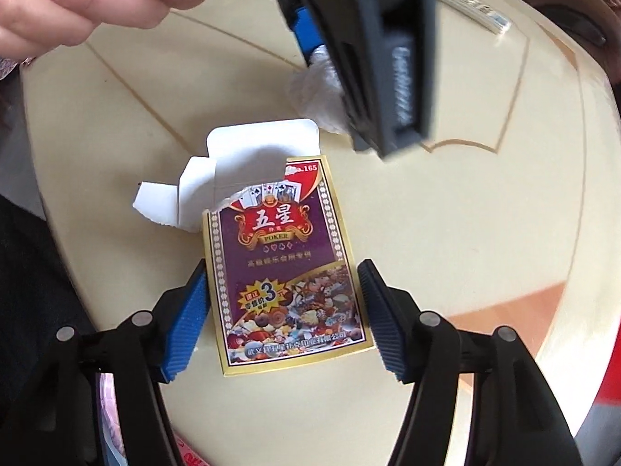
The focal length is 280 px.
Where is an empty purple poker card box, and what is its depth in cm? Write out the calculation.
Pixel: (284, 264)
Edges: (209, 282), (347, 251)
Size in pixels = sqrt((347 - 209)^2 + (282 - 251)^2) = 141 px
Real size: about 5.4 cm
Distance from the camera = focal length * real size / size in pixels = 280 * 5.4 / 141 = 10.7 cm
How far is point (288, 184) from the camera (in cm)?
11.7
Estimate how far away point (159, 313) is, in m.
0.08
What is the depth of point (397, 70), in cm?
7.1
